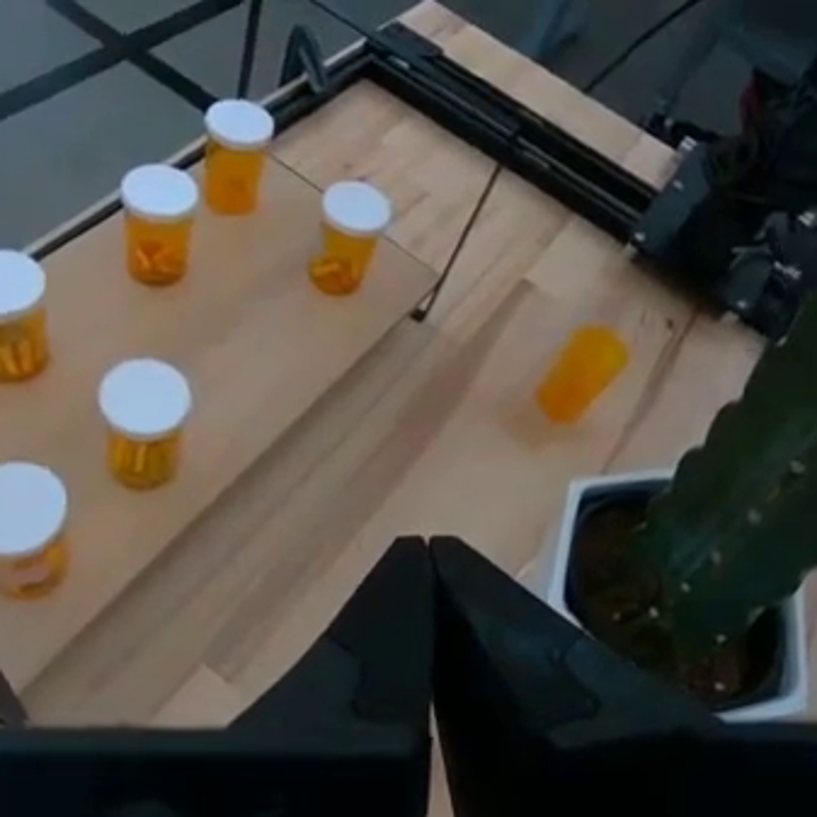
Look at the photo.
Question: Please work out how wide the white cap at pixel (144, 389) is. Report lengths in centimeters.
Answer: I'd estimate 4.5 cm.

